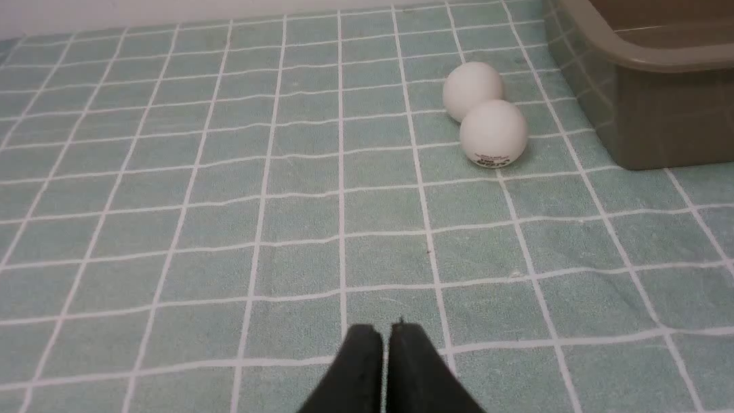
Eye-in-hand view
<question>What distance is the point at (306, 237) from the camera at?</question>
<answer>Looks like 33.3 centimetres.</answer>
<question>Using depth, how far is the point at (716, 100) from the point at (622, 253)?</question>
<answer>Best guess: 9.0 centimetres.</answer>
<question>How far back from the lens is the point at (622, 253)?</question>
<answer>The point at (622, 253) sits about 30.7 centimetres away.</answer>
<question>What depth would a depth sensor at the camera report for the point at (70, 24)?</question>
<answer>Around 55.6 centimetres.</answer>
